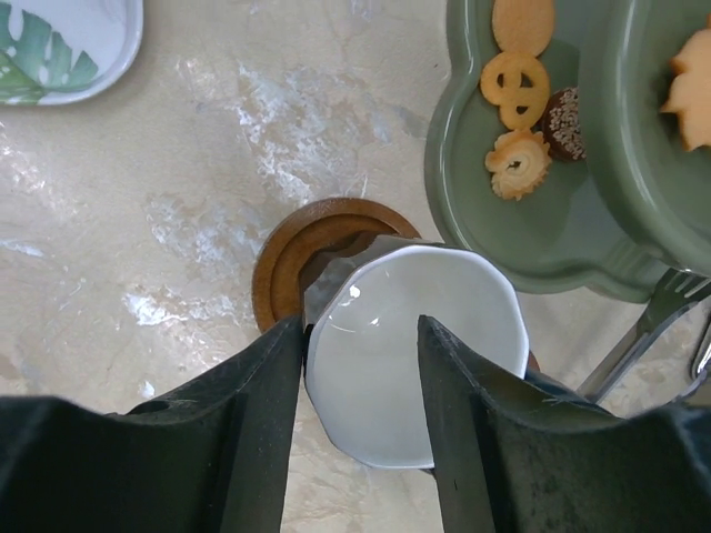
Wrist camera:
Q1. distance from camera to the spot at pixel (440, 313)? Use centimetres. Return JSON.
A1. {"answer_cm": 17.9}

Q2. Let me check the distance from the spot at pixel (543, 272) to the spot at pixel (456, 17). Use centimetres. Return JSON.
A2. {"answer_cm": 16.6}

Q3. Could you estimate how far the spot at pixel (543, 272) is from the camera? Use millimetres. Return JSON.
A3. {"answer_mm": 290}

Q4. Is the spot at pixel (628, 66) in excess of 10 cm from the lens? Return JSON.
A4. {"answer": true}

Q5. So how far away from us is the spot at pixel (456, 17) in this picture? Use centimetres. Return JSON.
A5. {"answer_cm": 24.9}

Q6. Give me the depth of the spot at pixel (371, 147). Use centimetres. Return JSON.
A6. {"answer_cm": 25.7}

